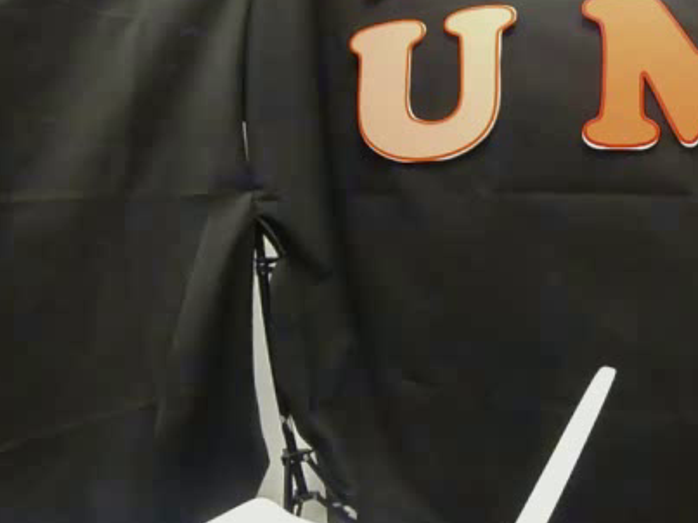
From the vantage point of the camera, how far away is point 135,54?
1.07m

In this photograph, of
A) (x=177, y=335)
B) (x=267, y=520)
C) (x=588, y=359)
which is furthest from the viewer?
(x=177, y=335)

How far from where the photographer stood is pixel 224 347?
4.648 ft

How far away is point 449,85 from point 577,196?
364mm

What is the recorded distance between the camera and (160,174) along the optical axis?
1198mm

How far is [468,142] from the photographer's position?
1.03 meters

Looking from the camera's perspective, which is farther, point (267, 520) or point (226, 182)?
point (226, 182)

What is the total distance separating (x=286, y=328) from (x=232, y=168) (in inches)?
19.71

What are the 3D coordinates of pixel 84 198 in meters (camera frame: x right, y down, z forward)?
(-0.551, -0.152, 1.029)

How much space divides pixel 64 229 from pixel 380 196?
68.0cm

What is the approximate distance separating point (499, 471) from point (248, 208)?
94.2 centimetres

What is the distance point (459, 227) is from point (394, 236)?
0.553 feet

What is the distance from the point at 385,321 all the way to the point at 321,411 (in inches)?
17.70

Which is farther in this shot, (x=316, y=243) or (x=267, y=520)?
(x=316, y=243)

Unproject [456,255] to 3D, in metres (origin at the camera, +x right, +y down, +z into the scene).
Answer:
(0.209, -0.014, 1.082)

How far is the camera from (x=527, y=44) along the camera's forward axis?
0.94 m

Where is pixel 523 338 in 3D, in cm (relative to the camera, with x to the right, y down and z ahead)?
(32.4, 16.5, 99.8)

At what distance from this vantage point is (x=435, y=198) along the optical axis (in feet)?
3.62

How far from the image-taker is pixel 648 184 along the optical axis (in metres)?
0.83

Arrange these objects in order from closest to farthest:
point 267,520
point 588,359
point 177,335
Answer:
point 267,520 < point 588,359 < point 177,335

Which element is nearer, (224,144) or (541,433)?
(541,433)

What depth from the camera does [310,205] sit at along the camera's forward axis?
4.377 feet

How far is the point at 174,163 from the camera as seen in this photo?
1.23 meters
